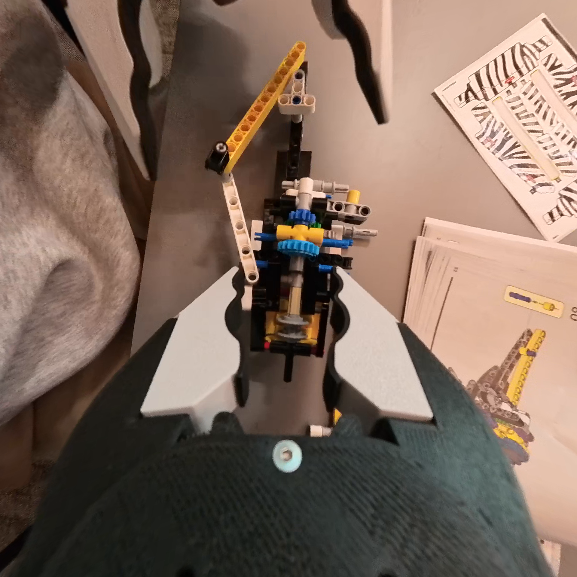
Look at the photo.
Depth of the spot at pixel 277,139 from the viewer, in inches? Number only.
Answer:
7.3
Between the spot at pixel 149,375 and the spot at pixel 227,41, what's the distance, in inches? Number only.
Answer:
9.7
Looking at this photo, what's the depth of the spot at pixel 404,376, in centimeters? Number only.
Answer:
7.1
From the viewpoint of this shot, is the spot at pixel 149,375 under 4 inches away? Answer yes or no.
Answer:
yes
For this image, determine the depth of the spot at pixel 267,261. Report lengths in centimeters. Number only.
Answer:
14.1
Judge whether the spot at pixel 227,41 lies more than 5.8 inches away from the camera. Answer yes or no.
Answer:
yes
